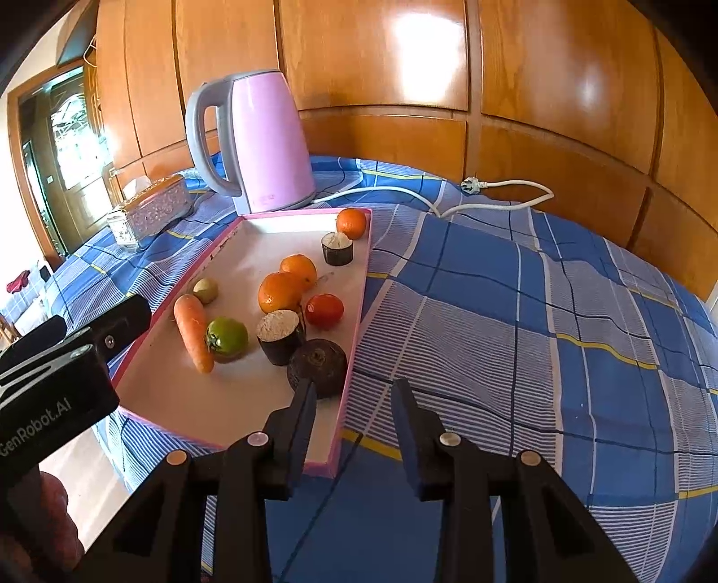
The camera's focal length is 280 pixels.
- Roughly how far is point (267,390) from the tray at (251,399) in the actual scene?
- 0.5 in.
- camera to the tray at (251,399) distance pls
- 7.0 in.
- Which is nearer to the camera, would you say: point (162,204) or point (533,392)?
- Point (533,392).
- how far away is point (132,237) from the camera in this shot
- 15.1 in.
